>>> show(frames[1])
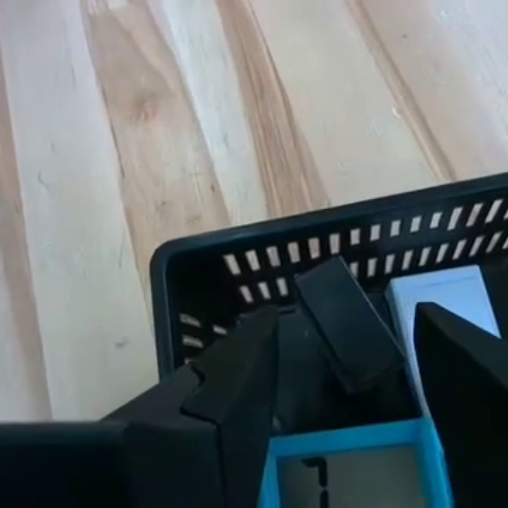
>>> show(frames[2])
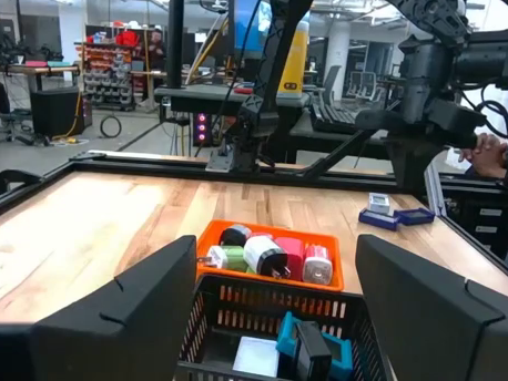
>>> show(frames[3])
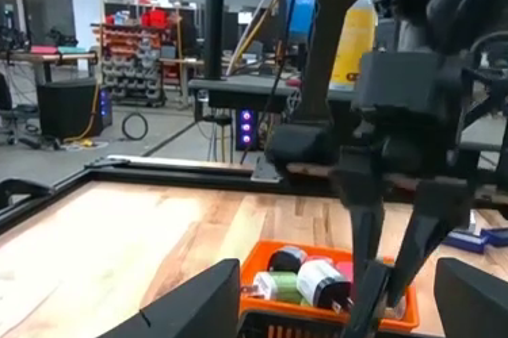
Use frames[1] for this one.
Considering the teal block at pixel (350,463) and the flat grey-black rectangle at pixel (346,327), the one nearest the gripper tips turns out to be the flat grey-black rectangle.
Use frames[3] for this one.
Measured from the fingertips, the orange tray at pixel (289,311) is 23.1 centimeters away.
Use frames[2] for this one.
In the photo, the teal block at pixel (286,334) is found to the right of the gripper.
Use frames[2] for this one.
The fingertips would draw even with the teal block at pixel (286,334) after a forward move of 14.2 centimeters.
